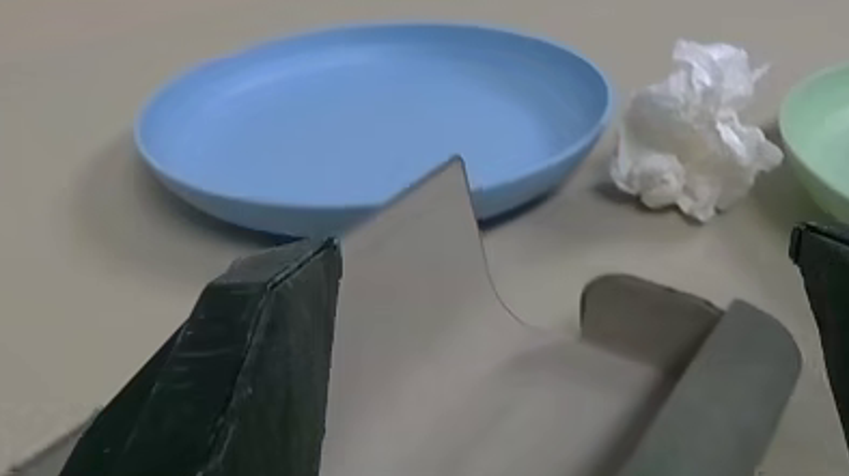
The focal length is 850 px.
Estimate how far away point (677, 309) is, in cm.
21.4
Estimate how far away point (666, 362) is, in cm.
22.0
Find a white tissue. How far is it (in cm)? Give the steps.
Pixel: (690, 156)
Endpoints: (646, 206), (755, 70)
Size in pixels = √((755 − 646)² + (206 − 70)²) = 174 px
Real size ≈ 6.1 cm
Depth = focal length × real size ÷ size in pixels = 850 × 6.1 ÷ 174 = 29.8 cm
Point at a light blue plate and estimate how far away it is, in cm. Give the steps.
Pixel: (289, 138)
Endpoints: (139, 149), (611, 103)
Size in pixels = √((611 − 139)² + (149 − 103)²) = 474 px
Real size ≈ 18.0 cm
Depth = focal length × real size ÷ size in pixels = 850 × 18.0 ÷ 474 = 32.3 cm
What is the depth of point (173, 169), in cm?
30.8
